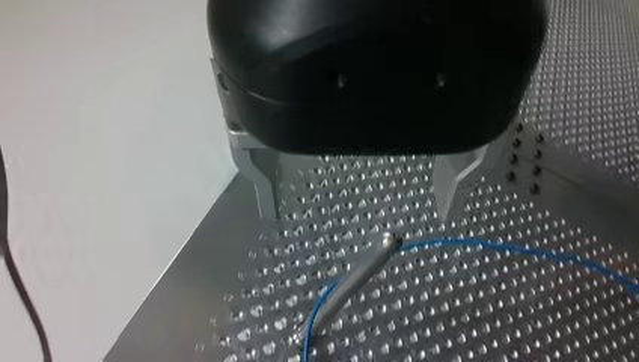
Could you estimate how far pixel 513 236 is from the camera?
46.3 cm

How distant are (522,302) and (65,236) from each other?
383mm

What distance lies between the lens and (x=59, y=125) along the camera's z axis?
37.4 centimetres

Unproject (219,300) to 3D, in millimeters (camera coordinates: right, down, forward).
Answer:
(-77, 77, 334)

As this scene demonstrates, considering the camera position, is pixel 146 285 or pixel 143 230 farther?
pixel 143 230

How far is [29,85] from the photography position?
0.39 meters

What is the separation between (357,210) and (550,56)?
1.566 feet

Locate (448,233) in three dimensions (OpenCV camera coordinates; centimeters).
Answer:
(11.8, 3.6, 43.8)

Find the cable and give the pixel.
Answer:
[483,245]

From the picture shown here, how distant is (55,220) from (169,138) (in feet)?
0.38

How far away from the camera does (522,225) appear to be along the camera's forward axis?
18.72 inches

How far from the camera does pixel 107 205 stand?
34.9 centimetres

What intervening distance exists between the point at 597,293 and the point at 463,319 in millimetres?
165

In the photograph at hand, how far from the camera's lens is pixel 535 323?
16.24 inches

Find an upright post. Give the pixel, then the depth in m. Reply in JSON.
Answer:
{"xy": [354, 275], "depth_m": 0.246}

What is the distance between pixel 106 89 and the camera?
0.41 m

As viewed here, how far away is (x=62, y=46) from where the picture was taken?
42.2cm

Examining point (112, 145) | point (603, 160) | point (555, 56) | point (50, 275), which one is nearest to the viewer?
point (50, 275)

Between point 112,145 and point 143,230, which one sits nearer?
point 143,230
